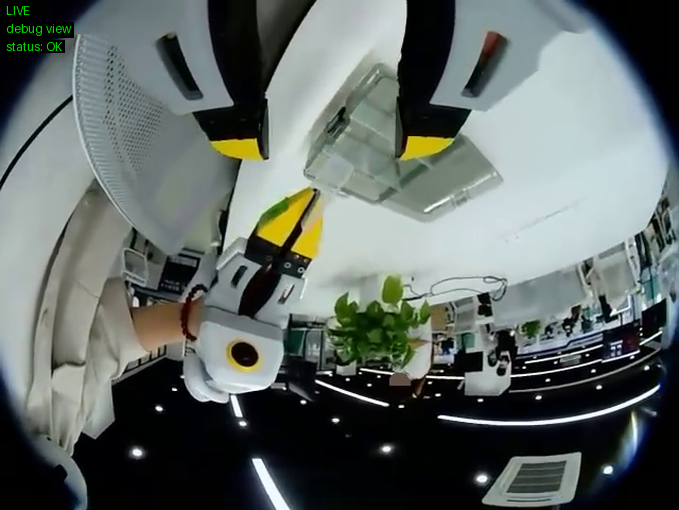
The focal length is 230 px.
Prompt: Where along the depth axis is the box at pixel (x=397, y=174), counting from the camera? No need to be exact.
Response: 27 cm

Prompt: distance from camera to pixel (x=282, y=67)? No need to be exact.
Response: 16 cm

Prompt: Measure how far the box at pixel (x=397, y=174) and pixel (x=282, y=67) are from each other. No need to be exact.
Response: 19 cm

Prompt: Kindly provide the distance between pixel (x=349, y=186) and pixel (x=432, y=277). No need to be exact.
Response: 60 cm

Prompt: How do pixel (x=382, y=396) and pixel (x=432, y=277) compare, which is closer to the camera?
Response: pixel (x=432, y=277)

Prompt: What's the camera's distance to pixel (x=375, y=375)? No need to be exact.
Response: 527 cm

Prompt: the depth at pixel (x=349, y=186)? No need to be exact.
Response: 29 cm

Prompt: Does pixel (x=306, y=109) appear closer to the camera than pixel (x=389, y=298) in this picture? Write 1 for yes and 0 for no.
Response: 1

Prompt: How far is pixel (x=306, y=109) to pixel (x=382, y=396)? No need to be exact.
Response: 609 cm

